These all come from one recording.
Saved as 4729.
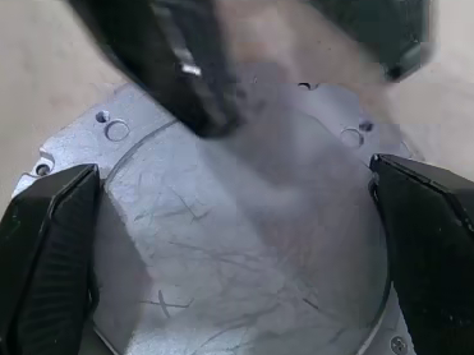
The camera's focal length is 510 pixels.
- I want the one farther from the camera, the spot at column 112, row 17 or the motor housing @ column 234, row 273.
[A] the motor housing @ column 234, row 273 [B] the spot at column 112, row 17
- [A] the motor housing @ column 234, row 273
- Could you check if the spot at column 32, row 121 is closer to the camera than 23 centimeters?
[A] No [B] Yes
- [B] Yes
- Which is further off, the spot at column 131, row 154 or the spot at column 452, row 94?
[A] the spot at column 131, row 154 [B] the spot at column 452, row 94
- [B] the spot at column 452, row 94
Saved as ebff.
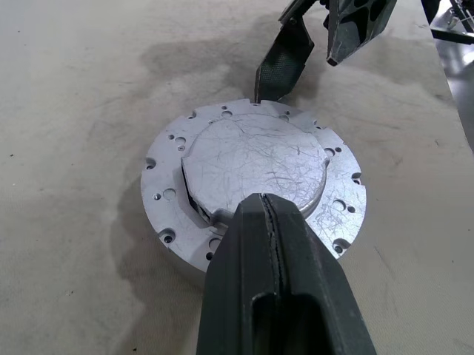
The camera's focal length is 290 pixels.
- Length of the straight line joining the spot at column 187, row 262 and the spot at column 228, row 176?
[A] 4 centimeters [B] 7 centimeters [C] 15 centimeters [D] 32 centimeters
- [A] 4 centimeters
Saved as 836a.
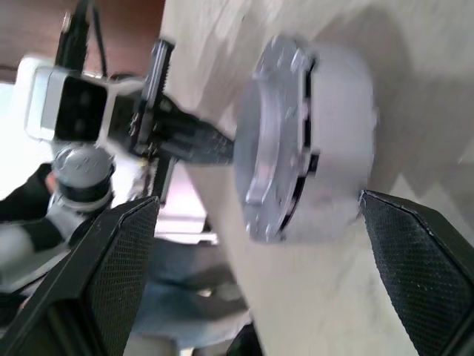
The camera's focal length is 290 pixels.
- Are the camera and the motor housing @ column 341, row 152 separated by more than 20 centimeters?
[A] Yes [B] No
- [B] No
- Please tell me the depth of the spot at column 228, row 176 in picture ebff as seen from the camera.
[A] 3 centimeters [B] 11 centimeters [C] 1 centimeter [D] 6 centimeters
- [B] 11 centimeters
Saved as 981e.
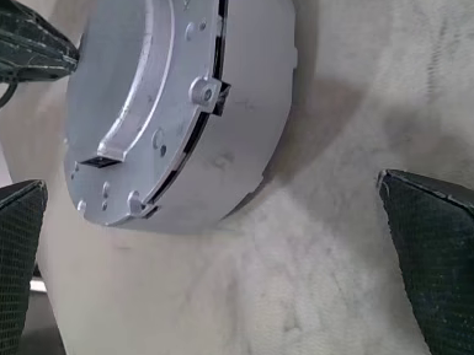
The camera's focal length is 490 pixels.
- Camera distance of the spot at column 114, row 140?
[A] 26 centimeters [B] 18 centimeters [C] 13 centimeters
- [C] 13 centimeters
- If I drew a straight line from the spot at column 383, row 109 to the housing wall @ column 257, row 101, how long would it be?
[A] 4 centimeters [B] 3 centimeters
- [B] 3 centimeters
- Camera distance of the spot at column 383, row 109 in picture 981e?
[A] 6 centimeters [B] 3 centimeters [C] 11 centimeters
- [C] 11 centimeters
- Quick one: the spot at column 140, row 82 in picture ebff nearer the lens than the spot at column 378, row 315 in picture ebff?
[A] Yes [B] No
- [B] No
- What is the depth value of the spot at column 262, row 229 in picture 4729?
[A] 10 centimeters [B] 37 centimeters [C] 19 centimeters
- [A] 10 centimeters
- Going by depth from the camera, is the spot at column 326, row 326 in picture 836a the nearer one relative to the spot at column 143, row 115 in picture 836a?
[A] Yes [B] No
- [A] Yes
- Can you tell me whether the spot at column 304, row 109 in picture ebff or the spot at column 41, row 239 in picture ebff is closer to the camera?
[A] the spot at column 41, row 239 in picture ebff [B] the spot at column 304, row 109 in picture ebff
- [A] the spot at column 41, row 239 in picture ebff
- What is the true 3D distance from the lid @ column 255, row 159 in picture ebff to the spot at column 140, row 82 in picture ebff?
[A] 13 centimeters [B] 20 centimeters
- [A] 13 centimeters
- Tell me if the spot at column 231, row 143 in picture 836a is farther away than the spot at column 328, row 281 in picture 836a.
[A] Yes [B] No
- [A] Yes
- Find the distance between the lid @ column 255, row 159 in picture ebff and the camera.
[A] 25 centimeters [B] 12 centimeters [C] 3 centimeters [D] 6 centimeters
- [B] 12 centimeters
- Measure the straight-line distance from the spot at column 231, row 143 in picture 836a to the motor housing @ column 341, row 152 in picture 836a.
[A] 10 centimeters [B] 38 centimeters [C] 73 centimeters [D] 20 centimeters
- [A] 10 centimeters
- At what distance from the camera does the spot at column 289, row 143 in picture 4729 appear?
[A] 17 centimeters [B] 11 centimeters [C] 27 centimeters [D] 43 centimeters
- [B] 11 centimeters
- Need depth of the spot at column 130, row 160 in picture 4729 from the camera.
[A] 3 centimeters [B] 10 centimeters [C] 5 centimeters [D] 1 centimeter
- [B] 10 centimeters
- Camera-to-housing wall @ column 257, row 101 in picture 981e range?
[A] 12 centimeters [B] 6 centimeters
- [A] 12 centimeters
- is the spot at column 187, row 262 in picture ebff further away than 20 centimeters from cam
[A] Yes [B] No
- [B] No
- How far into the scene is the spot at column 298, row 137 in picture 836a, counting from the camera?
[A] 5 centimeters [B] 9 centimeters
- [B] 9 centimeters
